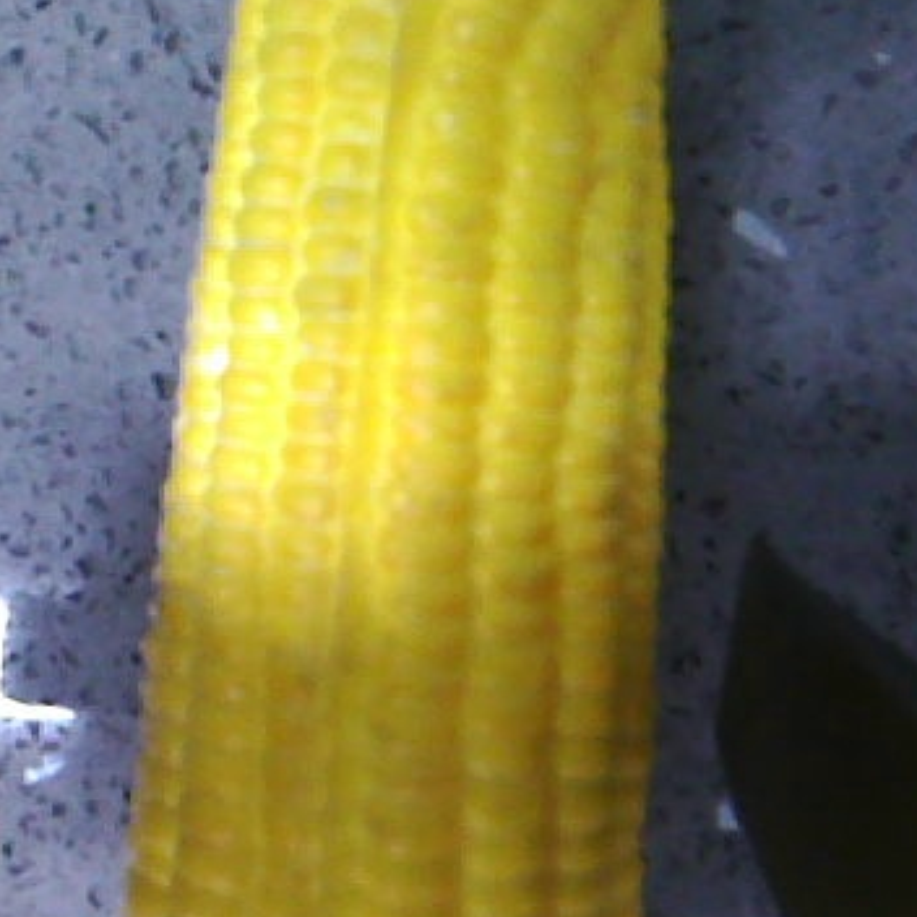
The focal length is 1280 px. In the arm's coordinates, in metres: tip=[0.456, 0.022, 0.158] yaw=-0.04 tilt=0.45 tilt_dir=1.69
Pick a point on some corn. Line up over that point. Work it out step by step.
Corn: pixel (399, 728)
Where the gripper would land: (352, 686)
Offset right in the picture ≈ 0.004 m
Offset up in the picture ≈ -0.003 m
Picture right, in the arm's axes = (cos(yaw), sin(yaw)) = (cos(-0.04), sin(-0.04)) = (0.999, -0.040)
Picture up, in the arm's axes = (-sin(yaw), cos(yaw)) = (0.040, 0.999)
Move = offset right × picture right + offset up × picture up = 0.004 × (0.999, -0.040) + (-0.003) × (0.040, 0.999) = (0.004, -0.003) m
New position = tip + move = (0.456, 0.022) + (0.004, -0.003) = (0.460, 0.019) m
Distance to move = √(0.004² + (-0.003)²) = 0.005 m
Lined up to begin with (within 0.02 m)? 0.005 < 0.02, so yes
